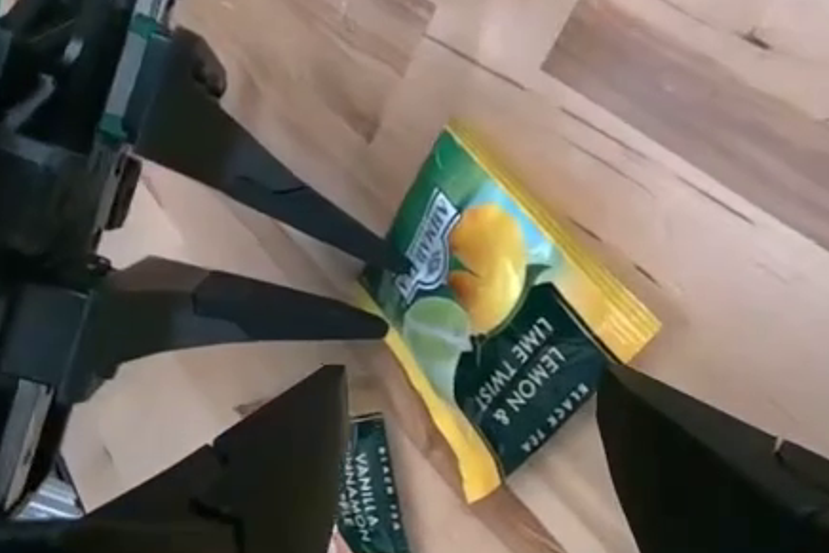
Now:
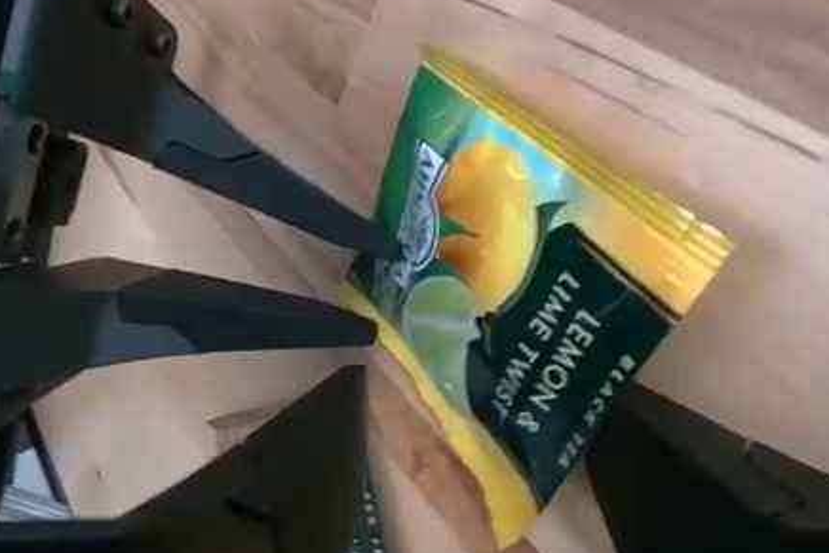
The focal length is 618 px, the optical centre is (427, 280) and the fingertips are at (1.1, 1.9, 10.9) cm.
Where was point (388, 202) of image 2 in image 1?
[401, 227]
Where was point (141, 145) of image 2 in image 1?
[218, 178]
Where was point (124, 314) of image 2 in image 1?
[197, 310]
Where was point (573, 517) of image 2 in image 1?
[556, 486]
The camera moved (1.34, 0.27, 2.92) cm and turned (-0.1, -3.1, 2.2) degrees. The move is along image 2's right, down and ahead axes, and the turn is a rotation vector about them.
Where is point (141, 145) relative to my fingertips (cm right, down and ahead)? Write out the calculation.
Match in image 1: (218, 178)
Lens distortion: small
Corrected for the turn = (218, 178) rotated by (0.1, 3.1, -2.2) degrees = (251, 186)
Shift in x = 251 − 141 = 110 px
Pixels from centre = 251 − 427 = -176 px
Depth = (focal length × move right − pixels from centre × move ahead) / shift = (618 × 1.34 − (-176) × 2.92) / 110 = (828.12 − (-513.92)) / 110 = 1342.04 / 110 = 12.2 cm
Right of the camera = (x − centre x) × depth / focal length = (141 − 427) × 12.2 / 618 = -5.6 cm
Down from the camera = (y − centre y) × depth / focal length = (145 − 280) × 12.2 / 618 = -2.7 cm
Offset = (right, down, depth) − fingertips = (-5.6, -2.7, 12.2) − (1.1, 1.9, 10.9) = (-6.7, -4.6, 1.3) cm
Is that point where the fingertips would close? no
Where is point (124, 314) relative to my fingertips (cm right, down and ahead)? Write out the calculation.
Match in image 1: (197, 310)
Lens distortion: small
Corrected for the turn = (197, 310) rotated by (0.1, 3.1, -2.2) degrees = (236, 316)
Shift in x = 236 − 124 = 112 px
Pixels from centre = 236 − 427 = -191 px
Depth = (focal length × move right − pixels from centre × move ahead) / shift = (618 × 1.34 − (-191) × 2.92) / 112 = (828.12 − (-557.72)) / 112 = 1385.84 / 112 = 12.4 cm
Right of the camera = (x − centre x) × depth / focal length = (124 − 427) × 12.4 / 618 = -6.1 cm
Down from the camera = (y − centre y) × depth / focal length = (314 − 280) × 12.4 / 618 = 0.7 cm
Offset = (right, down, depth) − fingertips = (-6.1, 0.7, 12.4) − (1.1, 1.9, 10.9) = (-7.2, -1.2, 1.5) cm
Is that point where the fingertips would close? no
